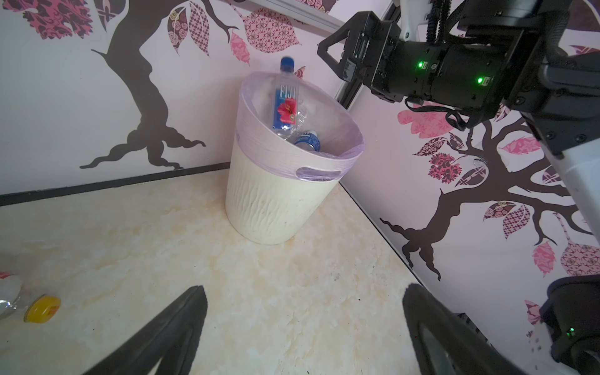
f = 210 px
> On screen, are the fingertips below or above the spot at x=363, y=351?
above
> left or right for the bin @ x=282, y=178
left
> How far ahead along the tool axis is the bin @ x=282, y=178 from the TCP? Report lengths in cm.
26.1 cm
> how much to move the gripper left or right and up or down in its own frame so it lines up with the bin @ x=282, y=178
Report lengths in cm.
left: 3.4 cm, down: 7.3 cm
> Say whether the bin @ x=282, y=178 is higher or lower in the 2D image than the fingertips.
higher
